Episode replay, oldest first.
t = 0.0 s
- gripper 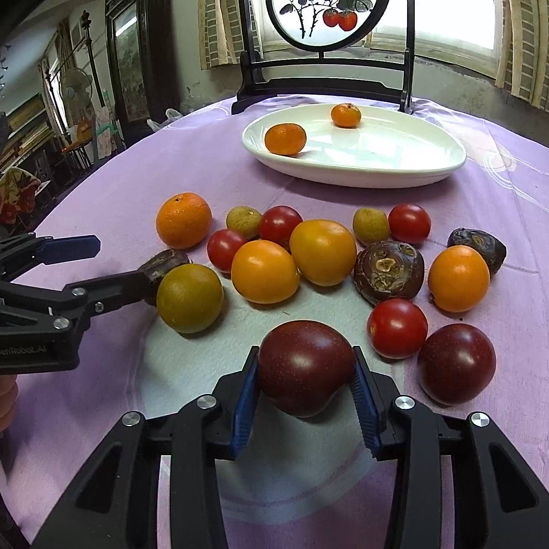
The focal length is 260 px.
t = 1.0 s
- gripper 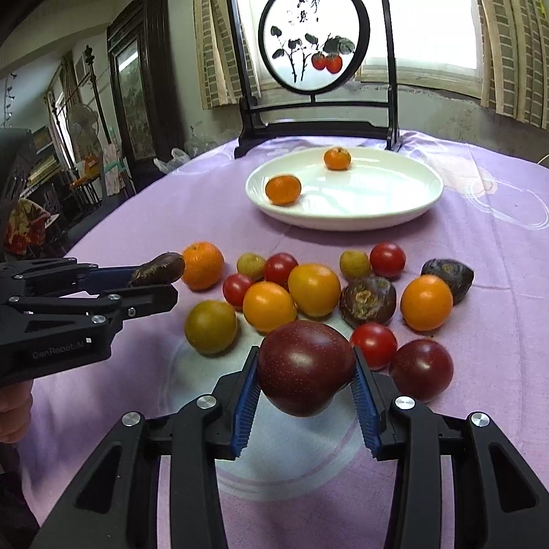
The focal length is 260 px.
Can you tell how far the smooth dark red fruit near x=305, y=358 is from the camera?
Approx. 0.092 m

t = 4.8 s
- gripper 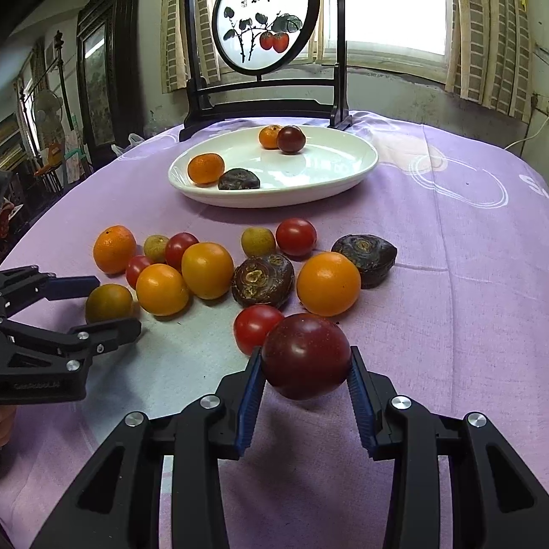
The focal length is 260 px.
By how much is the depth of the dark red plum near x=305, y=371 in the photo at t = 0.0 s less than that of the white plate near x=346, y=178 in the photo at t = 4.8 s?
0.125 m

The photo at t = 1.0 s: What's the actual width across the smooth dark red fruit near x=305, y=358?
Approx. 0.039 m

